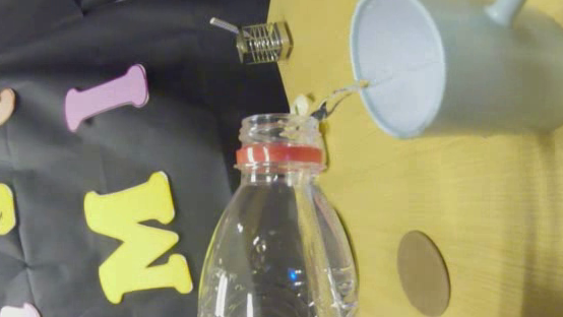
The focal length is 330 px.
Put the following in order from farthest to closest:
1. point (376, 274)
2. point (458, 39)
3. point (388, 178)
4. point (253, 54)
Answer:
point (253, 54)
point (376, 274)
point (388, 178)
point (458, 39)

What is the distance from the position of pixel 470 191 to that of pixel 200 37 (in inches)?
35.88

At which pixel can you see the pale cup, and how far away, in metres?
(464,61), 0.104 metres

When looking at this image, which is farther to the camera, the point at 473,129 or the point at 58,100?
the point at 58,100

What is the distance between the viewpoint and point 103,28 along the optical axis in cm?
95.5

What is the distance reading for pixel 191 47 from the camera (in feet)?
3.052

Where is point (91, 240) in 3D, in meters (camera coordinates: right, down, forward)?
(-0.534, 0.237, 0.800)

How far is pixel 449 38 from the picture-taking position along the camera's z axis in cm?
10.1

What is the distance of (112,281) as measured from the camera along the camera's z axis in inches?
30.36

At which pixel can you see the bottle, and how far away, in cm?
(276,299), 8.4 cm

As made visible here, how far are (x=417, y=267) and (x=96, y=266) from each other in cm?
82.9

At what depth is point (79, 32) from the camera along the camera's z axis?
37.61 inches

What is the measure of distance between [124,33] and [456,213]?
109.6 centimetres

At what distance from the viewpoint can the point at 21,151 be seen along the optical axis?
86.8 cm

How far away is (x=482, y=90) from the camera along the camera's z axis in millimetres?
111

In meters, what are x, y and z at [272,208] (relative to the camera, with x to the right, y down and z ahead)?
(-0.003, 0.017, 0.096)

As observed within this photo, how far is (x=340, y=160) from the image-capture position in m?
0.571

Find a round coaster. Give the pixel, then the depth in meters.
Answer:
(424,273), 0.349 meters

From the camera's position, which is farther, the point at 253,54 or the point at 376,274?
the point at 253,54

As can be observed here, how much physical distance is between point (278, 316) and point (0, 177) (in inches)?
48.77
